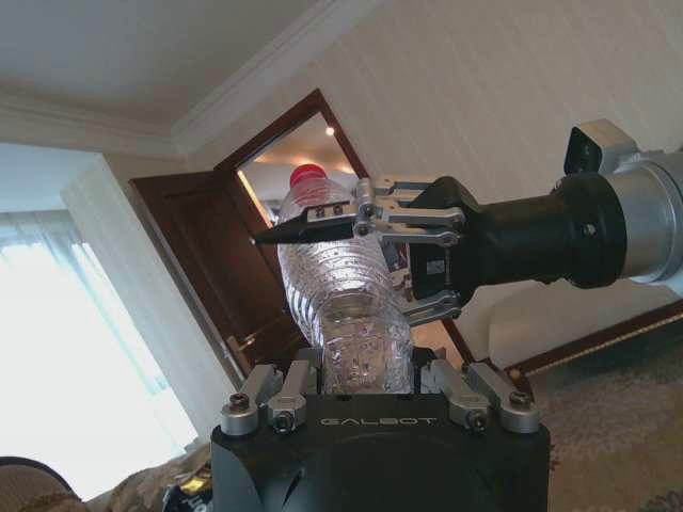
Prompt: What's the camera depth reading for the point at (108, 411)? Tell me briefly.
Response: Its depth is about 232 centimeters.

Prompt: What's the z-distance of the point at (401, 63) from the camera? Tell me briefly.
Response: Somewhere near 229 centimeters.

Prompt: Say the depth of the point at (115, 324). Tell me briefly.
Response: Somewhere near 254 centimeters.

Prompt: is the point at (469, 62) closer than 100 centimeters to the camera
Response: No.

